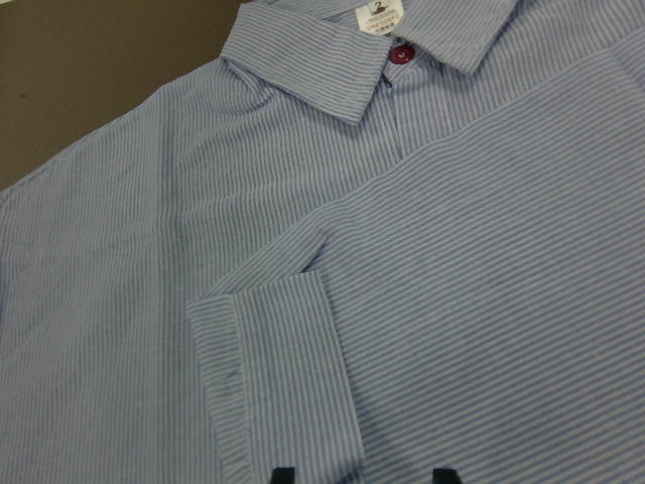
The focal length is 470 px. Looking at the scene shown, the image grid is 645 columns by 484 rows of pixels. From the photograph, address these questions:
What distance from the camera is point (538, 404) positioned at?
0.17 metres

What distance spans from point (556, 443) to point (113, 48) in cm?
34.6

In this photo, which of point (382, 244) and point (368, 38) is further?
point (368, 38)

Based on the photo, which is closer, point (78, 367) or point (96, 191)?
point (78, 367)

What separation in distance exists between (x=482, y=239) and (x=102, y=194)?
218 millimetres

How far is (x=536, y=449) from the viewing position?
161 mm

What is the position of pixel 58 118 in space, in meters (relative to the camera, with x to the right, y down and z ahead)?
(-0.180, -0.083, 0.316)

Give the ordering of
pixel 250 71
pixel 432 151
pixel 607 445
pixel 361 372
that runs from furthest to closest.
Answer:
pixel 250 71
pixel 432 151
pixel 361 372
pixel 607 445

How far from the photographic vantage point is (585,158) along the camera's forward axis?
196mm

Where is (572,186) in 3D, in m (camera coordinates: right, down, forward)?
(0.102, -0.022, 0.190)

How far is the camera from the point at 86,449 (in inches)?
8.65

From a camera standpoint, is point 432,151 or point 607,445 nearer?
point 607,445

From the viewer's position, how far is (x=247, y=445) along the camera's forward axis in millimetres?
192

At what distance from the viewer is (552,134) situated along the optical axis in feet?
0.67

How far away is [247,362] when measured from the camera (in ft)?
0.66

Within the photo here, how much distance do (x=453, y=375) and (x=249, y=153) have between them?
0.15 meters

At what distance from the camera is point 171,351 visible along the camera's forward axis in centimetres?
22.3

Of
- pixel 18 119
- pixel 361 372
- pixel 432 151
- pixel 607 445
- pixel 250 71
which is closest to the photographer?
pixel 607 445

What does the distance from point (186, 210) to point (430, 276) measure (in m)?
0.14

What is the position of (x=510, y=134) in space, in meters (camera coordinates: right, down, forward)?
(0.084, -0.048, 0.209)

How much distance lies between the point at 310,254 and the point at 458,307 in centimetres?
7.1

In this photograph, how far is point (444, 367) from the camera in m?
0.18

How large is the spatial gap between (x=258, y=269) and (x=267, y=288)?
0.54 inches
